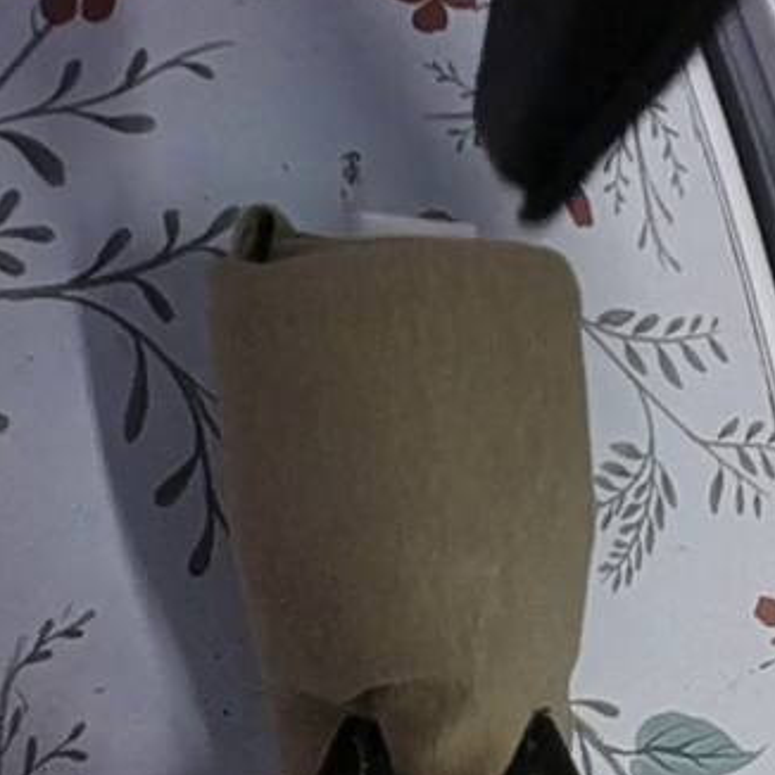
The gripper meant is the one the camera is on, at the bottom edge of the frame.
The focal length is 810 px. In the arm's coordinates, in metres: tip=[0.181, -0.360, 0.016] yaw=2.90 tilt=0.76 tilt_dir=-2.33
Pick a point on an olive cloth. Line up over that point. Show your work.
Olive cloth: at (407, 412)
Spot straight below the gripper: (447, 750)
Error right in the picture ≈ -0.012 m
Error up in the picture ≈ 0.041 m
Picture right, in the arm's axes = (cos(yaw), sin(yaw)) = (cos(2.90), sin(2.90)) = (-0.971, 0.239)
Picture up, in the arm's axes = (-sin(yaw), cos(yaw)) = (-0.239, -0.971)
Move = error right × picture right + error up × picture up = -0.012 × (-0.971, 0.239) + 0.041 × (-0.239, -0.971) = (0.002, -0.043) m
Goal = tip + move = (0.181, -0.360) + (0.002, -0.043) = (0.183, -0.403) m
Length of the move = √(0.002² + (-0.043)²) = 0.043 m
Lined up before moving (within 0.02 m)? 0.043 ≥ 0.02, so no
